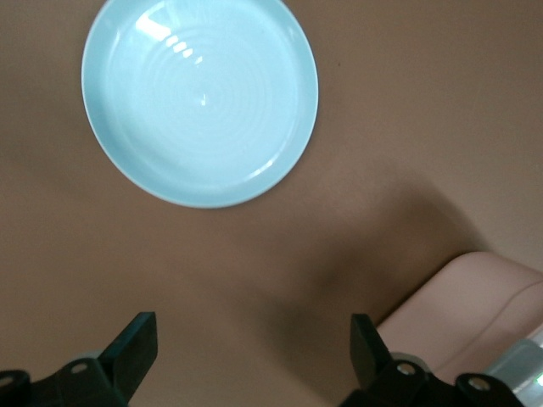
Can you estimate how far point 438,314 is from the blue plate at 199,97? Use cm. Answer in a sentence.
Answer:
Measured point to point, the blue plate at 199,97 and point 438,314 are 28.9 cm apart.
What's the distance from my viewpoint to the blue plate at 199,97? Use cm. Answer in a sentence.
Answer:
The blue plate at 199,97 is at a depth of 27.6 cm.
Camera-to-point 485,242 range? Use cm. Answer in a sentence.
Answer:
The estimated depth of point 485,242 from the camera is 35.8 cm.
